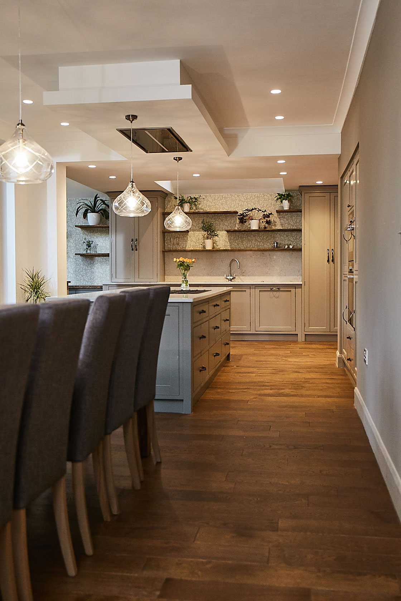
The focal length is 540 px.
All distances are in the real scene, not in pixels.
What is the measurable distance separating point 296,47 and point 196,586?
3638 millimetres

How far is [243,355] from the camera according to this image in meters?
6.99

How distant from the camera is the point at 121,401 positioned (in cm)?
236

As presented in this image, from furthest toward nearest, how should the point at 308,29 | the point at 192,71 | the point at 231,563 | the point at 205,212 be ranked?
1. the point at 205,212
2. the point at 192,71
3. the point at 308,29
4. the point at 231,563

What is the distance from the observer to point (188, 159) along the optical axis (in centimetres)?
621

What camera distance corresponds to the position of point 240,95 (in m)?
4.98

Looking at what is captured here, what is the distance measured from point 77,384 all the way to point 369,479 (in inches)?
62.3

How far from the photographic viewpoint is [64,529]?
69.8 inches

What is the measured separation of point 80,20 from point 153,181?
14.1 feet

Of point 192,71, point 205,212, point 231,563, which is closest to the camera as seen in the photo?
point 231,563

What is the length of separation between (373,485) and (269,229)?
663cm

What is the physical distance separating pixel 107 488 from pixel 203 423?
5.00 feet

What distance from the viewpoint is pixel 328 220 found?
8219 millimetres

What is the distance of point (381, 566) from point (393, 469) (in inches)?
26.9

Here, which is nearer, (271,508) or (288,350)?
(271,508)

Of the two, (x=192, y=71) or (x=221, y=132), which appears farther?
(x=221, y=132)

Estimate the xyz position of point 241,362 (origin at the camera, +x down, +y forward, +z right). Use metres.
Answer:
(0.73, 6.36, 0.48)

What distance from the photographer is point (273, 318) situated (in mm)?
8445

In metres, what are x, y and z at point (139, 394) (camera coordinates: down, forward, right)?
(0.47, 2.69, -0.31)

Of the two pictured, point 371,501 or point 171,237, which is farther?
point 171,237

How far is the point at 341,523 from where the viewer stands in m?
2.21

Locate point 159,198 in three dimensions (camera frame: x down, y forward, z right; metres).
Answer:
(-1.66, 8.80, -0.67)

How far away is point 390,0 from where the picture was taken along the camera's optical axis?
274cm
